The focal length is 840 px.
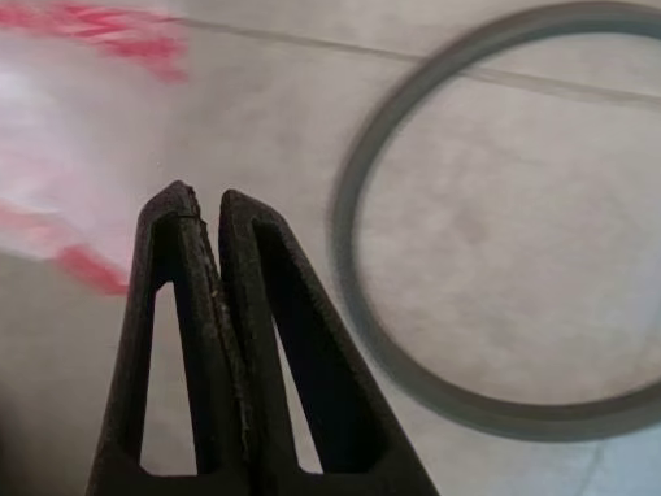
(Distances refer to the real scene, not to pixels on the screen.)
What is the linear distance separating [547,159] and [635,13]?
0.271 feet

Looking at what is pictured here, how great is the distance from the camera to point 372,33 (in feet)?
1.493

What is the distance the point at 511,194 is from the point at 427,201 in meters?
0.044

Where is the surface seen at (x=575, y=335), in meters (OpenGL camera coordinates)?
(0.138, -0.051, -0.529)

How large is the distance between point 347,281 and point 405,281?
3.4cm

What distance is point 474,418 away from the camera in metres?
0.544

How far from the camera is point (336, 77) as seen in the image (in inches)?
18.28

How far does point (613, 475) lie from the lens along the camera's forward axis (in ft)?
1.865

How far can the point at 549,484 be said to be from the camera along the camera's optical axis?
1.877 feet

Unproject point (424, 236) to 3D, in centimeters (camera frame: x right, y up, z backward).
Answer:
(5.0, 0.6, -50.4)

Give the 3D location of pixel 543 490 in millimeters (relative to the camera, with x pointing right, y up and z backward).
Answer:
(131, -155, -574)

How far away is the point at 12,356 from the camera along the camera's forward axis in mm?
531

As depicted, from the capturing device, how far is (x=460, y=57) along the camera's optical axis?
457 mm

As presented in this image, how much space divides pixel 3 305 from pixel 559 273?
0.338 metres

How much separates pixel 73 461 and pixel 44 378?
0.071 meters

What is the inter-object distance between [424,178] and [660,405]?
0.197 m

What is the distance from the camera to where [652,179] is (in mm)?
492

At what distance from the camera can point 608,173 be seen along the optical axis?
1.606 feet
